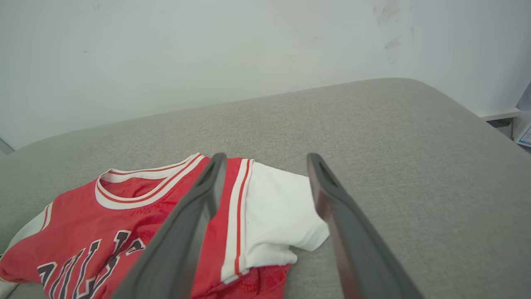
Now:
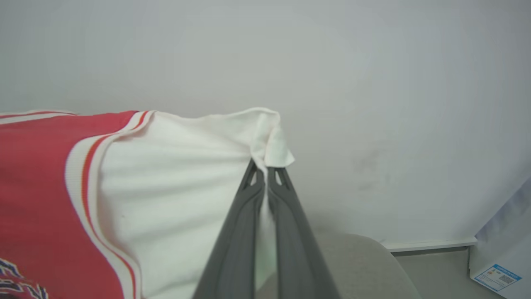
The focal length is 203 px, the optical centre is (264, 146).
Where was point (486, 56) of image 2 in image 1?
out of view
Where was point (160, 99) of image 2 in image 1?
out of view
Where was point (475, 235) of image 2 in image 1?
[516, 106]
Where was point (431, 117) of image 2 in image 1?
out of view
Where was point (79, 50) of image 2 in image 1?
out of view
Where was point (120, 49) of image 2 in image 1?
out of view
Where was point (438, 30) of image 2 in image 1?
out of view
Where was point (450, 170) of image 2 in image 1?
[479, 14]
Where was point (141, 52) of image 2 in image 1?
out of view
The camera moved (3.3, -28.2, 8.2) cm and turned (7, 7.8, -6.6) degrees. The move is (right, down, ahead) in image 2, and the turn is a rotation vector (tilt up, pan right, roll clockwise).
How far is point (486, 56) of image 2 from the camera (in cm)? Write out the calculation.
Match in image 1: out of view, so can't triangulate
Depth by eye: about 37.1 cm
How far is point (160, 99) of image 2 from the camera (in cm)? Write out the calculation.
Match in image 1: out of view, so can't triangulate
Depth by eye: about 38.5 cm
